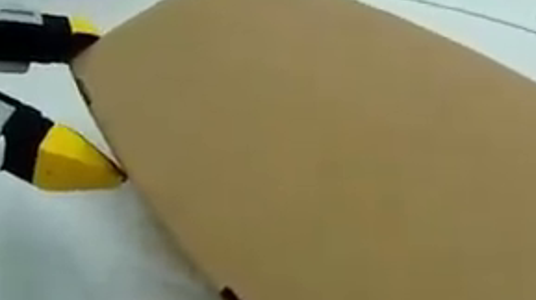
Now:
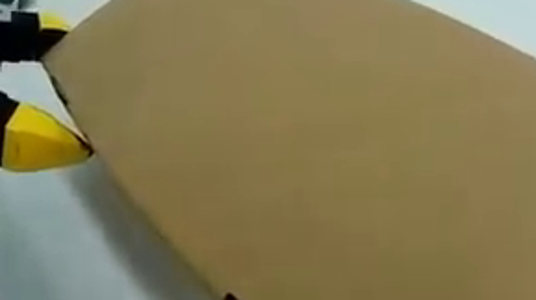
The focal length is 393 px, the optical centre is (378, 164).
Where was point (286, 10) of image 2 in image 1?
[160, 115]
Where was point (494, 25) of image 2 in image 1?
hidden
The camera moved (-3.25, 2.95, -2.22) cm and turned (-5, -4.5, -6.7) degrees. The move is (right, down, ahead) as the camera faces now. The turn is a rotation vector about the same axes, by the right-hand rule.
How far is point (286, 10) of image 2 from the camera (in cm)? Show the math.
In image 1: (160, 115)
Lens distortion: too large to triangulate
Estimated depth ~ 17.0 cm
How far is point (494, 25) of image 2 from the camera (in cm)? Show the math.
In image 1: hidden, so can't triangulate
Estimated depth ~ 33.1 cm
